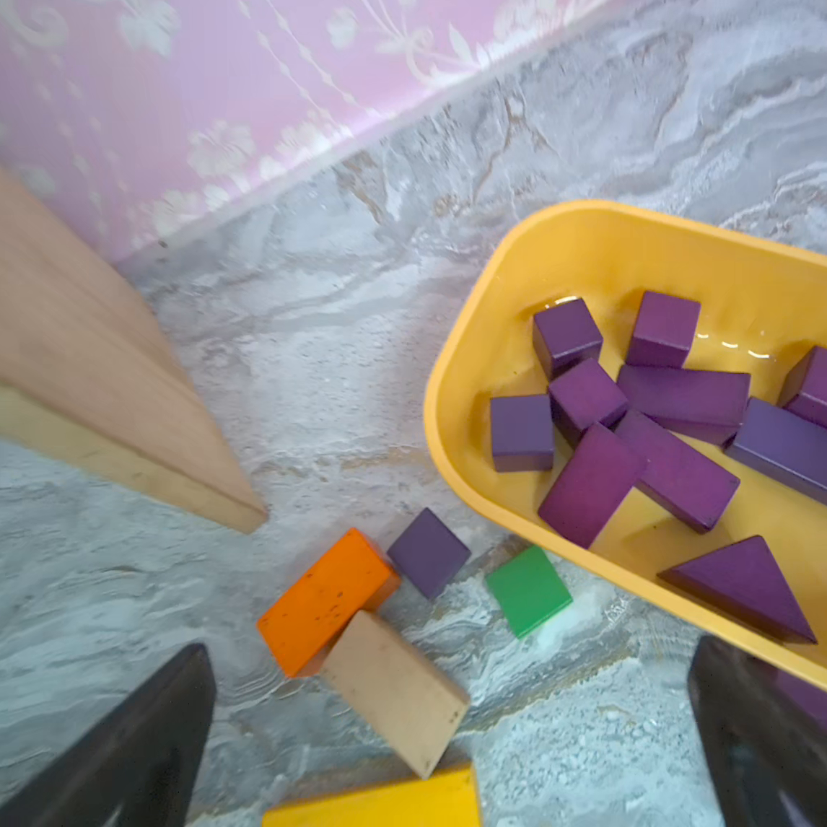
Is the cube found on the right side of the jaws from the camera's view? no
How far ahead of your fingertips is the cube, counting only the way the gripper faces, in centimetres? 11.5
